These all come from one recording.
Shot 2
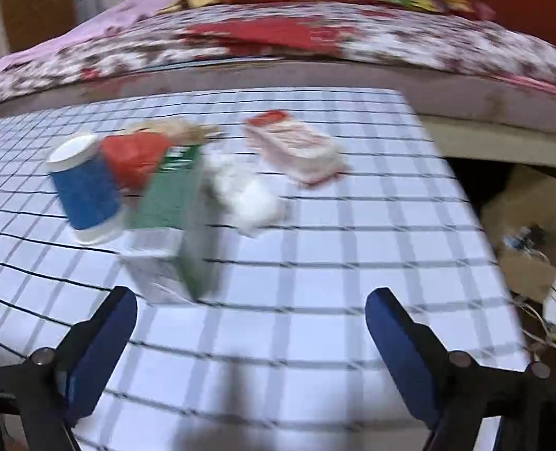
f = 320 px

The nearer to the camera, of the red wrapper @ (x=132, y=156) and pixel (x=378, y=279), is pixel (x=378, y=279).
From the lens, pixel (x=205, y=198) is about 25 cm away.
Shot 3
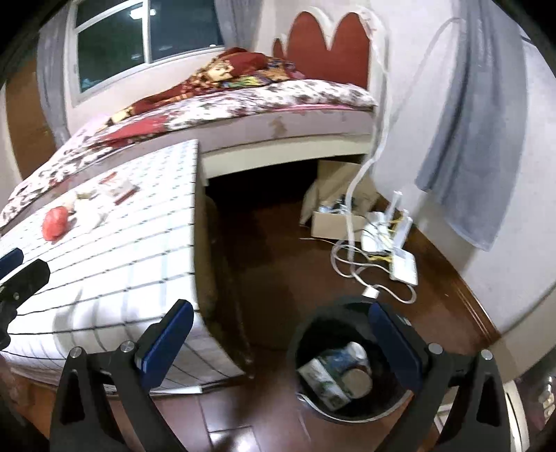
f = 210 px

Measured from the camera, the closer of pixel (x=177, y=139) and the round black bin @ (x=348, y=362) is the round black bin @ (x=348, y=362).
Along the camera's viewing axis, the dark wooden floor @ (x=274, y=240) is 85 cm out.
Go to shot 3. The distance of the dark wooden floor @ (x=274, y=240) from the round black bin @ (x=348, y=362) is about 54 cm.
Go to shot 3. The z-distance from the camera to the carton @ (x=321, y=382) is 37 cm.
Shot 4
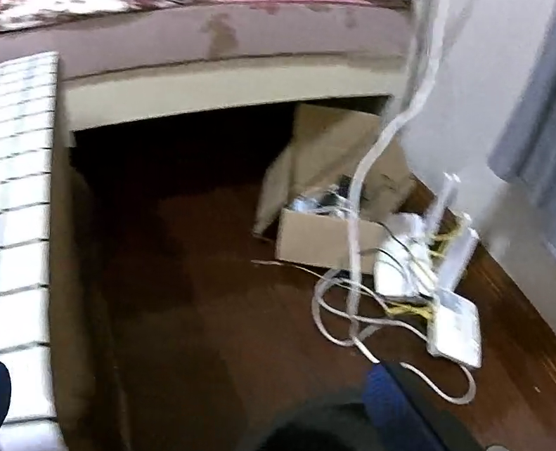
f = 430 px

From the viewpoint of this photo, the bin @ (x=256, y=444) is 34 cm away.
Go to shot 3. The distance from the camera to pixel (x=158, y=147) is 54 cm.
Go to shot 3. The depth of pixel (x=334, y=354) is 44 cm.
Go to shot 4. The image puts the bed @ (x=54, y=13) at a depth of 52 cm.
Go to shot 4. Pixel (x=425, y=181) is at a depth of 99 cm.
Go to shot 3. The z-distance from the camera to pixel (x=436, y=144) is 41 cm.
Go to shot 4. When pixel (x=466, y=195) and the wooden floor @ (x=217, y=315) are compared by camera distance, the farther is pixel (x=466, y=195).
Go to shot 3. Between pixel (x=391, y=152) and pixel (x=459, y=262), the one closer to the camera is pixel (x=459, y=262).
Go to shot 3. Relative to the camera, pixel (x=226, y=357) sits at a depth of 24 cm.
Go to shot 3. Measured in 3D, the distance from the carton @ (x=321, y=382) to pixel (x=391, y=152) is 88 cm.
